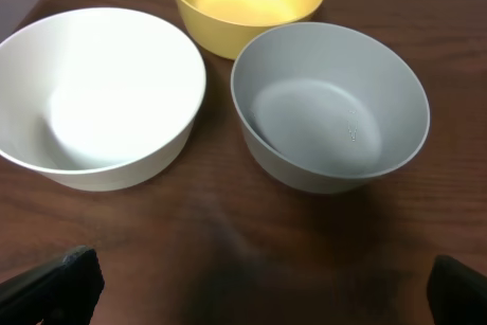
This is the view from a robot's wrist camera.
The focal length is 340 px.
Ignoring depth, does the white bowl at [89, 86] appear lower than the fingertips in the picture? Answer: No.
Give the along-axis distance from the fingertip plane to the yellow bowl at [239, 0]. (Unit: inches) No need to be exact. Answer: 10 inches along the approach axis.
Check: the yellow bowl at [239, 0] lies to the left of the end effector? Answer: Yes.
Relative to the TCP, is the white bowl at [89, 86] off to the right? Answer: No.
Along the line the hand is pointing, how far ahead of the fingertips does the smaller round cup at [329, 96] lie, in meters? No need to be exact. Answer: Estimated 0.18 meters.
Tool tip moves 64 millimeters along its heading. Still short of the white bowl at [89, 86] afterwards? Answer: Yes.
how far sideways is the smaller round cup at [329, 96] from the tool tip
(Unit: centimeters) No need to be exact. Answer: Should be 5 centimeters right.
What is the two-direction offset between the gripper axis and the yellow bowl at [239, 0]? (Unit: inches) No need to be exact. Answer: Shift 1 inch left and 3 inches up.
